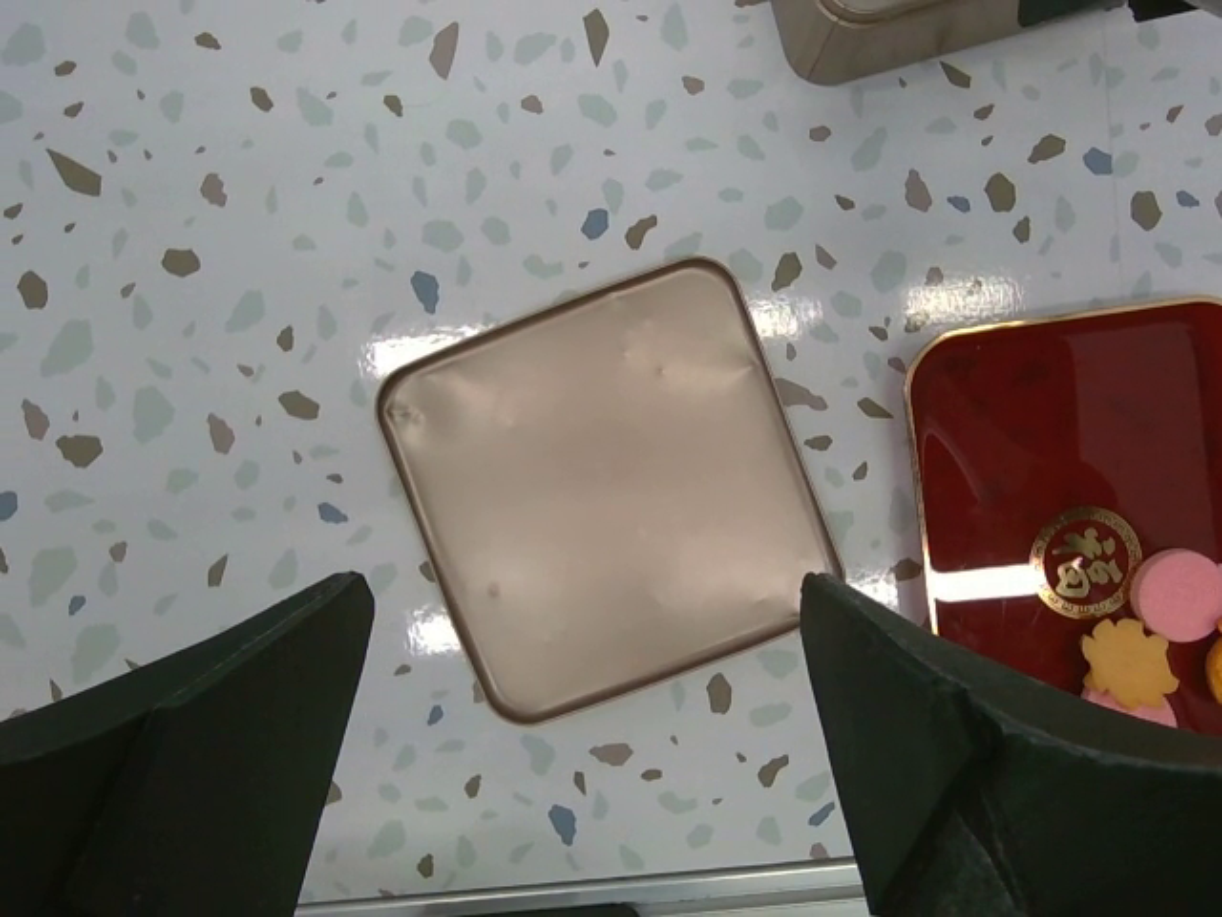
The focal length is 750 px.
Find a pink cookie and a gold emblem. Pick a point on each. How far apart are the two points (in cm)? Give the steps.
Pink cookie: pixel (1177, 583), depth: about 35.5 cm
Gold emblem: pixel (1089, 553), depth: about 36.2 cm
Offset in the image plane: about 4.1 cm
Depth offset = 36.2 - 35.5 = 0.7 cm
Total distance = sqrt(offset in the image plane^2 + depth offset^2) = sqrt(4.1^2 + 0.7^2) = 4.2 cm
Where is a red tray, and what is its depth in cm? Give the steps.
Location: (1062, 428)
Edges: (1060, 318), (1093, 626)
Size in the image = sqrt((1093 - 1060)^2 + (626 - 318)^2) = 310 px
Actual size: about 15.1 cm
Depth = focal length * actual size / size in the image = 750 * 15.1 / 310 = 36.5 cm
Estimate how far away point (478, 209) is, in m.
0.362
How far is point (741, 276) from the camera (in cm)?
36.2
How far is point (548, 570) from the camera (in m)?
0.367
